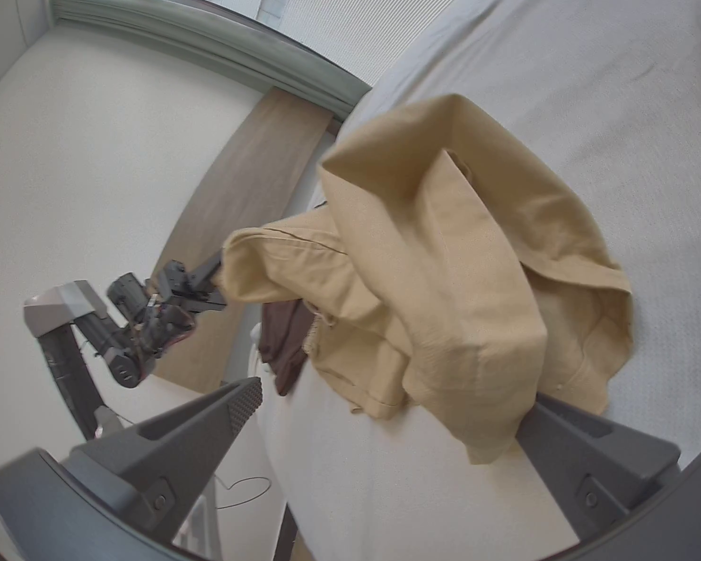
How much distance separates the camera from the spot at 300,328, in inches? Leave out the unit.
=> 17.8
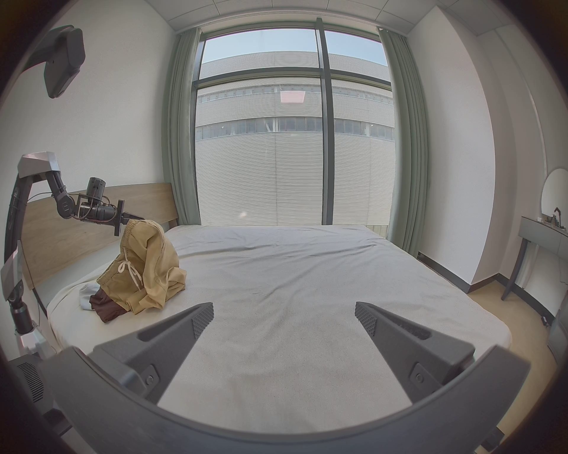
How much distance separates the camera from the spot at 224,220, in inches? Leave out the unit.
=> 63.7
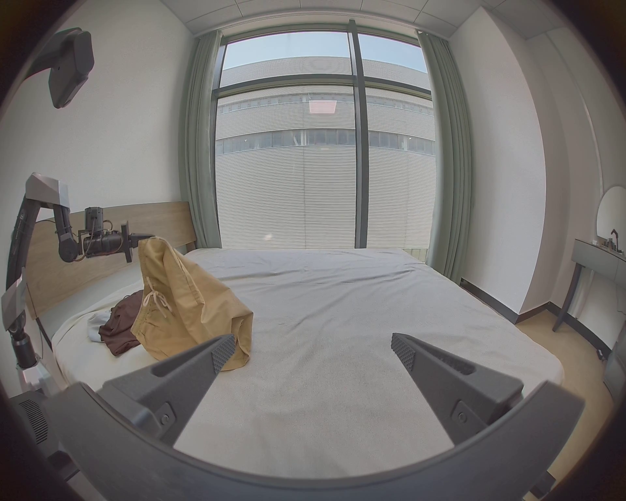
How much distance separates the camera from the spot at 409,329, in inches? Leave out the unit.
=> 18.3
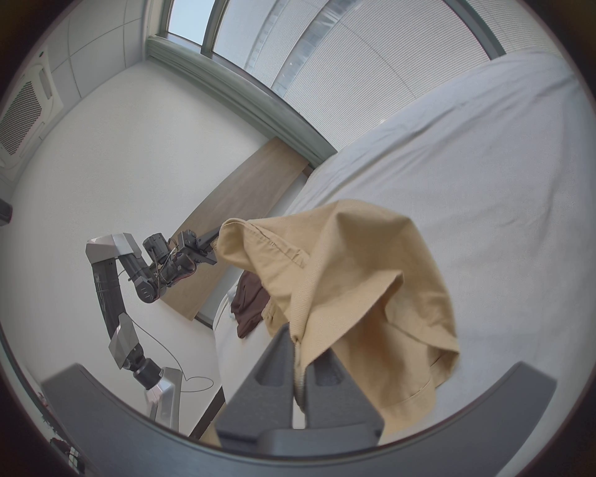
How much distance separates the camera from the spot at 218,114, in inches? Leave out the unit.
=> 44.5
